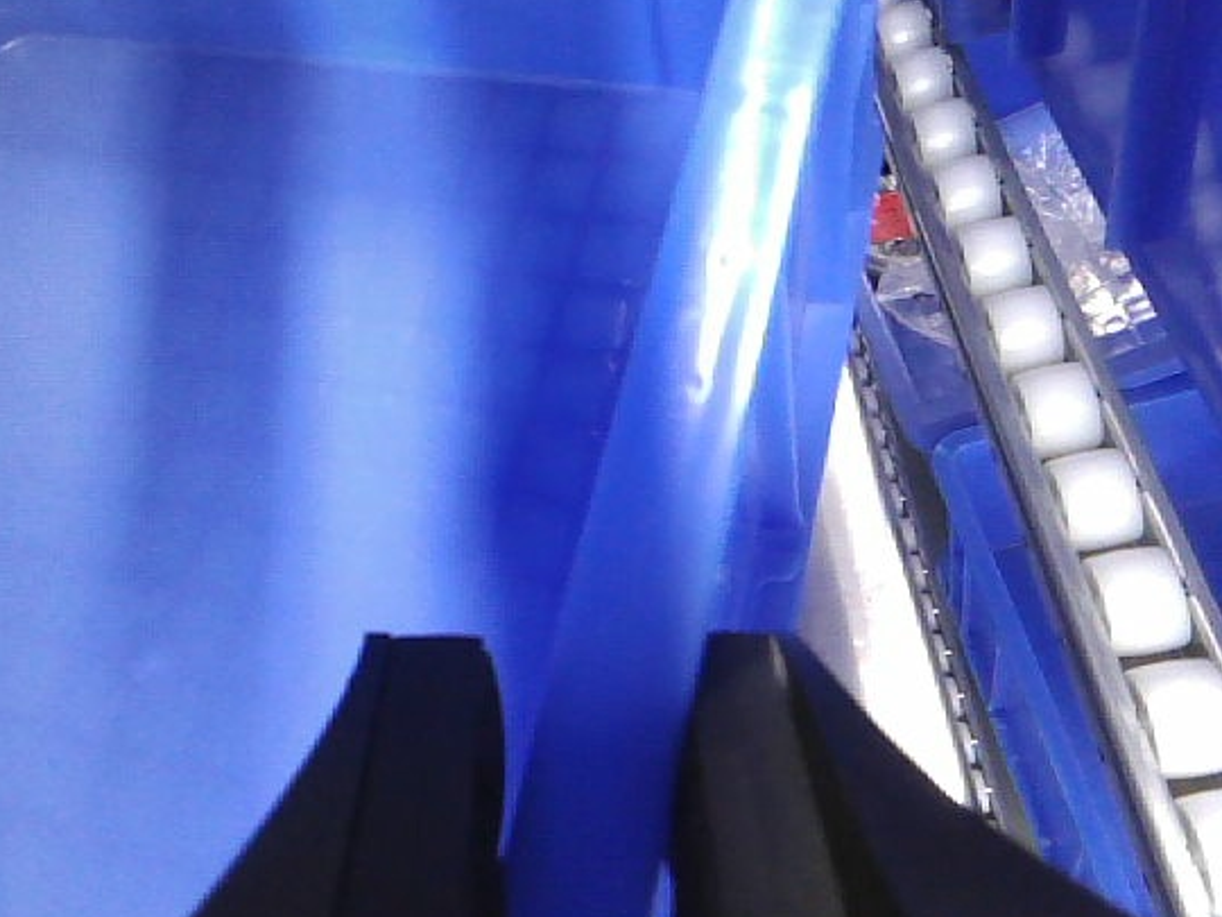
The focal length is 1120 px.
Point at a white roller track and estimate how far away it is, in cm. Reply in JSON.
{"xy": [1071, 442], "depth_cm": 37.3}
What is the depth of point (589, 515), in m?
0.110
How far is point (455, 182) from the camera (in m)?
0.340
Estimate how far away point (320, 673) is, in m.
0.275
